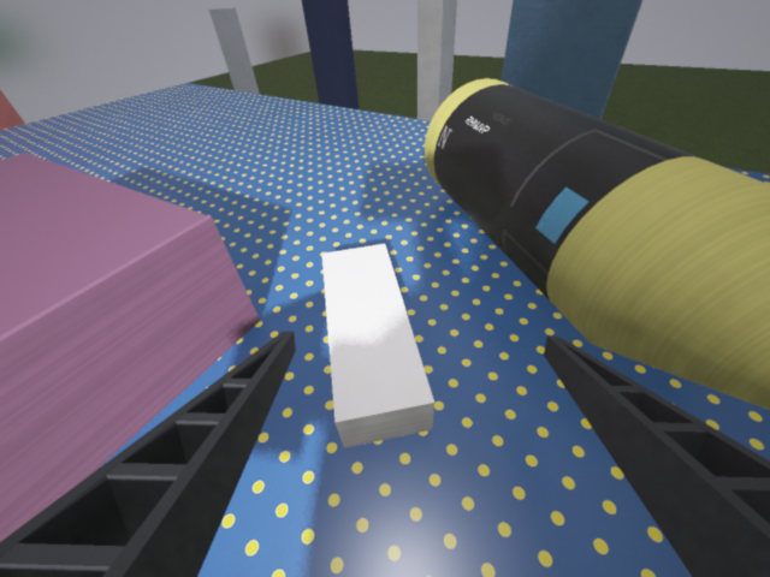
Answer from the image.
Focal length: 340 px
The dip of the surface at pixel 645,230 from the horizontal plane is 43°.
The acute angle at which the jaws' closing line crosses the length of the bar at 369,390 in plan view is 79°.
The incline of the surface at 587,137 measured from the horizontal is 14°.
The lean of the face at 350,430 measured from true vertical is 0°.
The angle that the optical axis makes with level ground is 43°.
